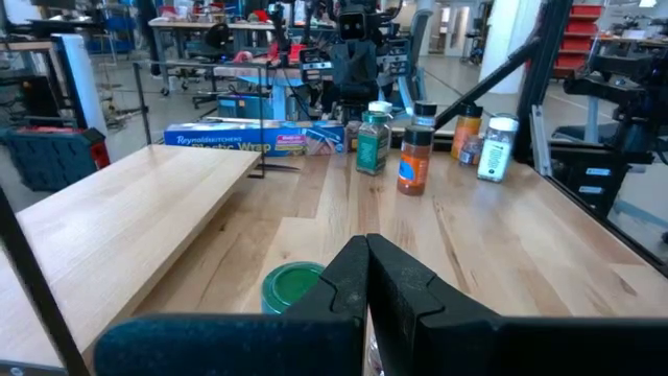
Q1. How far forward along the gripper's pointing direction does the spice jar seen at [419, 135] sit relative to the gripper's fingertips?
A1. 40.2 cm

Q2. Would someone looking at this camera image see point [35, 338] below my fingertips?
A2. yes

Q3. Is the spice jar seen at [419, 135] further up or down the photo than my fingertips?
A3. up

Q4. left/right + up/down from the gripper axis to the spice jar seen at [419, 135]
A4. right by 11.1 cm and down by 3.8 cm

